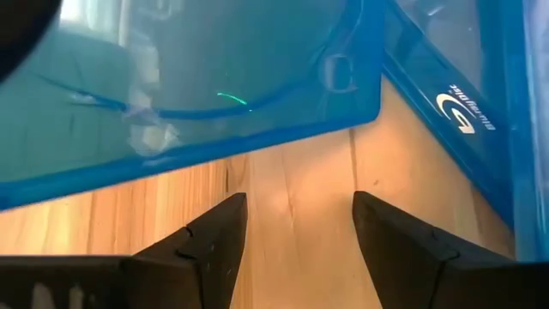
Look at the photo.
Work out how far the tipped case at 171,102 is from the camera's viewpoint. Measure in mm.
approx. 140 mm
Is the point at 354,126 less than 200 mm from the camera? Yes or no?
yes
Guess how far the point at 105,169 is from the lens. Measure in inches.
approx. 5.4 in
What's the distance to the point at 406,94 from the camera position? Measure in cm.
approx. 11.4 cm
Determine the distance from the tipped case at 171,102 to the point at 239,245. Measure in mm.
approx. 85 mm
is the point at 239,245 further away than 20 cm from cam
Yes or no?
no
